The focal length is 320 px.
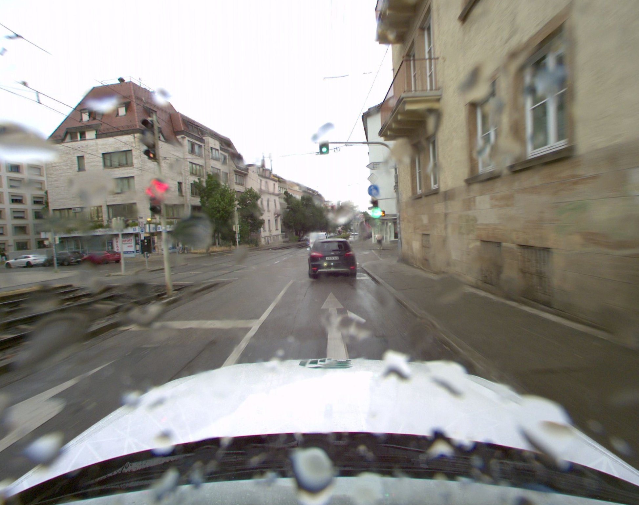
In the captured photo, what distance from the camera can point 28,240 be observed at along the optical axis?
58.7 metres

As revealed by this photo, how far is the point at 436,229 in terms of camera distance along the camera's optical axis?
9997mm

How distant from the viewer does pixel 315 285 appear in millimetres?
10366

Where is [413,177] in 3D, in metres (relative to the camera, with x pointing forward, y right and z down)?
(12.55, 3.77, -2.98)

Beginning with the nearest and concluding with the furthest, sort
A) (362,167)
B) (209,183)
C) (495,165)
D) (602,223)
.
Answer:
(602,223) → (495,165) → (362,167) → (209,183)

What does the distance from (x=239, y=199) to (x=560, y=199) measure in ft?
182

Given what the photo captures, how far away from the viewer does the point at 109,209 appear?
39492 millimetres

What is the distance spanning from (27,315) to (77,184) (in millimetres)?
39875

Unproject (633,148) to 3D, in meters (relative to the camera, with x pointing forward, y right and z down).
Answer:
(3.48, 3.50, -1.15)

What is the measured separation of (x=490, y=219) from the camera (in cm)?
671

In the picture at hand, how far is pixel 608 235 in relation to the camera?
390cm

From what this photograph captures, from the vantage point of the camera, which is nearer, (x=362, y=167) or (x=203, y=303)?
(x=203, y=303)

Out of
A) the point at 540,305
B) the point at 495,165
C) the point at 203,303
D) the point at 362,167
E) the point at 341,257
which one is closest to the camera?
the point at 540,305

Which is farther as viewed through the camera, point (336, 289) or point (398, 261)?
point (398, 261)

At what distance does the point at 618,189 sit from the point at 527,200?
66.4 inches

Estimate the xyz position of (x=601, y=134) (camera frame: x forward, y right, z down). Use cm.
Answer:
(387, 350, -145)

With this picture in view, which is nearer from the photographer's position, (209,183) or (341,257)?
(341,257)

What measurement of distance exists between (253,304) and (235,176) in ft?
182

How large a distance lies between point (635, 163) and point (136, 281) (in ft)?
53.3

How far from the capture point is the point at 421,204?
1134 cm

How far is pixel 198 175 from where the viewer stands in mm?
48293

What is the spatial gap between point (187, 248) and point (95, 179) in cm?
1355

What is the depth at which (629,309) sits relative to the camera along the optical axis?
146 inches
